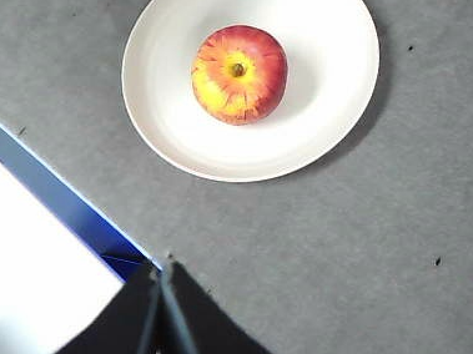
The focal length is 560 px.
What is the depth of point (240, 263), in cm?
41.9
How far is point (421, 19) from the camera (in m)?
0.444
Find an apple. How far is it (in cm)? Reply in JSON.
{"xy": [238, 72], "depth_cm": 40.1}
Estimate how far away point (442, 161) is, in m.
0.406
